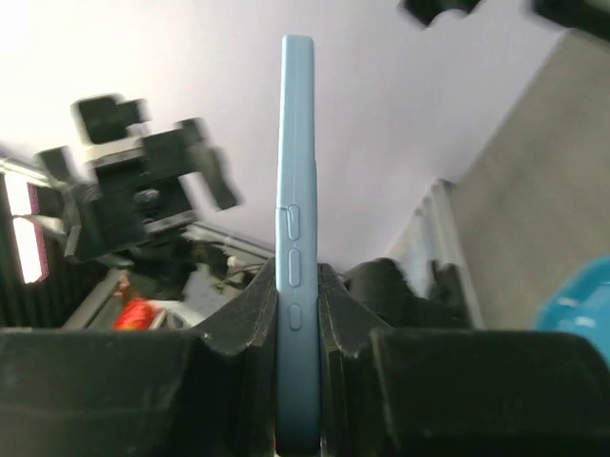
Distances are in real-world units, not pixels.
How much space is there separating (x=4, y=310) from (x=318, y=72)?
9.845ft

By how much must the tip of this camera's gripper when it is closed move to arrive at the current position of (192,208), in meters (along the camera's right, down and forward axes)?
(-0.103, -0.036, 0.196)

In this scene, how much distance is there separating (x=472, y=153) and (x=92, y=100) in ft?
1.822

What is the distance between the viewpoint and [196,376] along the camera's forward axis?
40 millimetres

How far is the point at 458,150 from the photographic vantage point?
62.7 cm

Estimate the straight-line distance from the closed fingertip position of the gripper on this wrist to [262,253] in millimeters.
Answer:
656

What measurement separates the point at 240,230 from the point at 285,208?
702 millimetres

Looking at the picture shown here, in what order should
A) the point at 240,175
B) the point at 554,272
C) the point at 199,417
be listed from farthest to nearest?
the point at 240,175, the point at 554,272, the point at 199,417

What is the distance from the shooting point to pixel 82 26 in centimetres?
60.1

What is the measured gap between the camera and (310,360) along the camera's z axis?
97mm

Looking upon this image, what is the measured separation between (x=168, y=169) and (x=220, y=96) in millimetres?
345

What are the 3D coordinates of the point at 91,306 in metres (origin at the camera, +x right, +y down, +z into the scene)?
(-1.975, 0.717, 3.394)

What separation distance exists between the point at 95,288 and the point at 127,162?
12.155 feet

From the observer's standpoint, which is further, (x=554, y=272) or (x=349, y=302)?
(x=554, y=272)

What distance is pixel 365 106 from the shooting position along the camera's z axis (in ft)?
2.002

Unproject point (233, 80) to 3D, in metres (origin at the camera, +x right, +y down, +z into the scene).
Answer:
(-0.122, -0.245, 0.618)

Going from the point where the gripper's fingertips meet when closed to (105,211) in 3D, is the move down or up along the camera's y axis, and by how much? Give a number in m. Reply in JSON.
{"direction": "up", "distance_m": 0.031}

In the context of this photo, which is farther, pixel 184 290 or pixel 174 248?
pixel 184 290

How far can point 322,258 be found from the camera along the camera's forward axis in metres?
0.817

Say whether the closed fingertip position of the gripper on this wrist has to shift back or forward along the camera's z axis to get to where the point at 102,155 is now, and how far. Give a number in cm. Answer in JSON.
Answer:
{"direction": "forward", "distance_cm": 18.6}

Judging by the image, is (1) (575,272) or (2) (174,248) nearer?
(1) (575,272)

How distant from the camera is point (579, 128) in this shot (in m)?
0.373

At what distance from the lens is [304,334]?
100mm

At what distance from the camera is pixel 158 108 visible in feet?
2.186

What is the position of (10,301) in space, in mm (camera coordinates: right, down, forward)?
(-2084, 516, 2596)

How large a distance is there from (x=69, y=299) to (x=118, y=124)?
3545 millimetres

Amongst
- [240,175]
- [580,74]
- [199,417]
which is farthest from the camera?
[240,175]
